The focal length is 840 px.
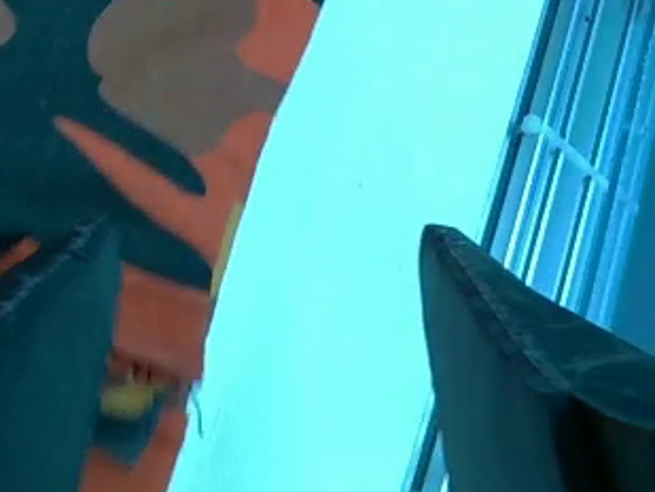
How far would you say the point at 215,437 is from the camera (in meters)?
0.267

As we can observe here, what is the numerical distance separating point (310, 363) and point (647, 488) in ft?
0.791

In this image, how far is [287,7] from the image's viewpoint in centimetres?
26.8

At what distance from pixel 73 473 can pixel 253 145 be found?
0.155 m

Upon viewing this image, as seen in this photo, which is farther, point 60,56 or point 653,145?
point 653,145

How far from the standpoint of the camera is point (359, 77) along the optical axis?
30.0 centimetres

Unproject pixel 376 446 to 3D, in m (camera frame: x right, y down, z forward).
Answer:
(0.019, 0.074, 0.318)

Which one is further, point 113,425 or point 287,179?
point 287,179

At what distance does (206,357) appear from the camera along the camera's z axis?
0.862 ft

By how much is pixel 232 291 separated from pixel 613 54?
0.259m

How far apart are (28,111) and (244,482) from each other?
0.139m

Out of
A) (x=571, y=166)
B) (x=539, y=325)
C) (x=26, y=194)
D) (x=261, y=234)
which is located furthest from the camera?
(x=571, y=166)

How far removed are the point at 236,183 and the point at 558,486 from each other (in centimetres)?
19.7

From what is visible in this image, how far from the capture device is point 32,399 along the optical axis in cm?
10.5

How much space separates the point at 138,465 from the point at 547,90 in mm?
252

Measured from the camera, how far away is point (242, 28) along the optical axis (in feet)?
0.846

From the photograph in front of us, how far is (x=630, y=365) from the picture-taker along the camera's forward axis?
0.085 meters

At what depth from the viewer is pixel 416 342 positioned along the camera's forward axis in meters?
0.330

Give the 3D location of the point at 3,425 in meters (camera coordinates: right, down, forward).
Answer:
(-0.037, 0.020, 0.095)

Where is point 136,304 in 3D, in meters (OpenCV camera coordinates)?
(-0.052, 0.016, 0.230)

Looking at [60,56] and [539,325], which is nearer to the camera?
[539,325]

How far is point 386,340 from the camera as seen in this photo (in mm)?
318

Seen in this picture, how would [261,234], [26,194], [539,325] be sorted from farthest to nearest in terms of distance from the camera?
[261,234] > [26,194] > [539,325]
